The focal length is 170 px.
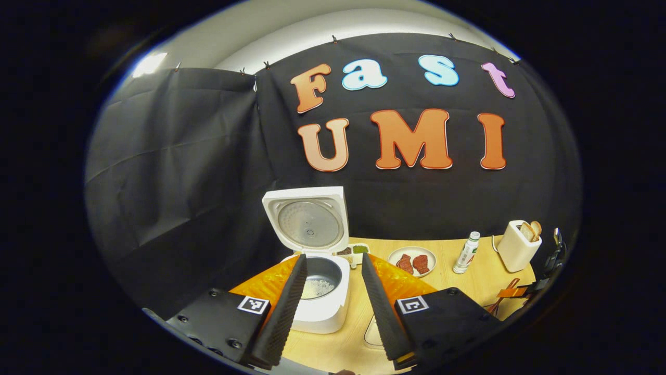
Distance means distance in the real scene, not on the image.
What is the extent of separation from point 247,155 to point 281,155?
245 millimetres

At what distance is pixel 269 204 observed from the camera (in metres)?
0.463

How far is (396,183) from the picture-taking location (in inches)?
30.36

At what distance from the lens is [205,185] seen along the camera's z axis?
0.669 m

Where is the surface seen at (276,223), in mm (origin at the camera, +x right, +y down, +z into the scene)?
(-180, 120, 497)

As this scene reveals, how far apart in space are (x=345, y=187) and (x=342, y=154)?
0.689 feet

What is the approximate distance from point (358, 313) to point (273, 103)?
137.8 cm

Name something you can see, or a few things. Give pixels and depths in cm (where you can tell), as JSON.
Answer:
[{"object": "table", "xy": [469, 282]}, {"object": "rice cooker", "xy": [317, 292], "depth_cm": 45.1}]

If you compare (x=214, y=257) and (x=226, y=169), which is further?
(x=226, y=169)

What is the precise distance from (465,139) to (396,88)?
16.81 inches

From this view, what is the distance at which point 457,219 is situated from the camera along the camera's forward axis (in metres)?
0.662

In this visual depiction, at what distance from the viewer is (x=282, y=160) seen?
1.110 metres

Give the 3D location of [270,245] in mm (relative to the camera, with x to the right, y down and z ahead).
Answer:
(-456, 454, 1087)

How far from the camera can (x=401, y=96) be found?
62.0cm

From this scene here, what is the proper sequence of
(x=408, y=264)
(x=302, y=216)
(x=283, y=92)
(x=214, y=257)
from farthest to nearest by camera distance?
(x=283, y=92) → (x=214, y=257) → (x=408, y=264) → (x=302, y=216)

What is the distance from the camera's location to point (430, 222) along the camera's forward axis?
73.6cm

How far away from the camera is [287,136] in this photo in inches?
40.79

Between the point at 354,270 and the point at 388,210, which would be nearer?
the point at 354,270
